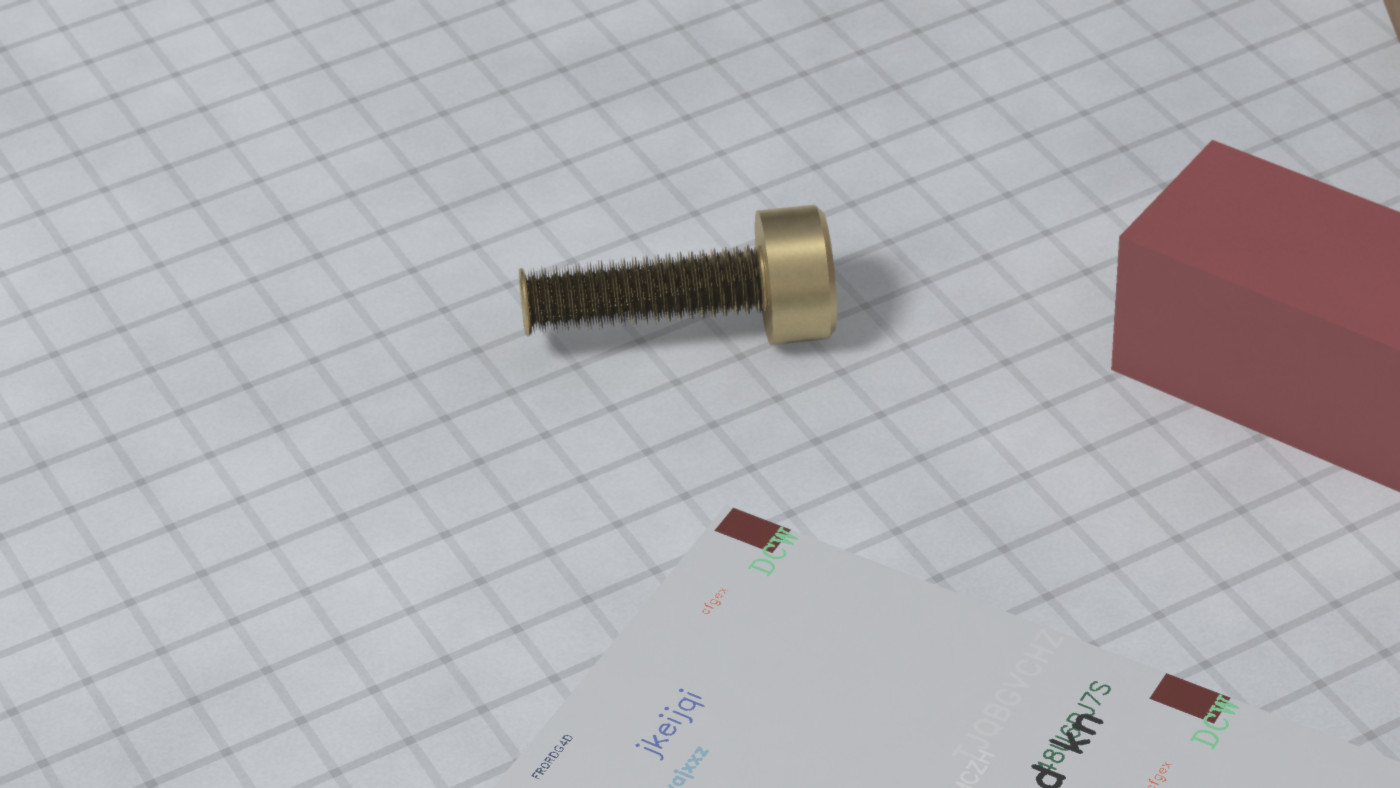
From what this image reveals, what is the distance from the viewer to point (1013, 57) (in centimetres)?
89.7

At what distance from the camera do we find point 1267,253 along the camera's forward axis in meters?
0.779

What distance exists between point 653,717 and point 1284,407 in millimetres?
168

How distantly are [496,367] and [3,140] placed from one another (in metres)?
0.152

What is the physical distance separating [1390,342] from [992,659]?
11.5 centimetres

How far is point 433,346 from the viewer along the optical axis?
82.3cm

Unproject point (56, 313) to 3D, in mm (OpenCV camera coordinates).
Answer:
(-148, -19, 836)

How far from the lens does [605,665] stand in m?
0.715

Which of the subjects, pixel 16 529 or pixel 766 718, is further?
pixel 16 529

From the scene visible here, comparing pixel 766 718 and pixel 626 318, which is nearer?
pixel 766 718

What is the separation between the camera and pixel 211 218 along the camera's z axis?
33.87 inches

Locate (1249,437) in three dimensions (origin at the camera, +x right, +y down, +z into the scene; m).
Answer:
(0.120, 0.009, 0.793)

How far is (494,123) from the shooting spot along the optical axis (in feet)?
2.901

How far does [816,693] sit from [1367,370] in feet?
0.475

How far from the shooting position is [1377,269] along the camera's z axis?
30.46 inches

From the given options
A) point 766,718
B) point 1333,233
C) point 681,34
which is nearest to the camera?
point 766,718

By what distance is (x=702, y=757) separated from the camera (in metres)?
0.696

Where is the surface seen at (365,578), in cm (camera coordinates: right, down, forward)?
(-7.1, 3.9, 76.9)

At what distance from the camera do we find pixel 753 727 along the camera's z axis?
701 millimetres

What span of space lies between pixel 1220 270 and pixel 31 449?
0.263 meters

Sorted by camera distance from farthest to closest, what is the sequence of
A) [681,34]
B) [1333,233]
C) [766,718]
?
[681,34] → [1333,233] → [766,718]

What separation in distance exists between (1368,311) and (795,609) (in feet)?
0.463
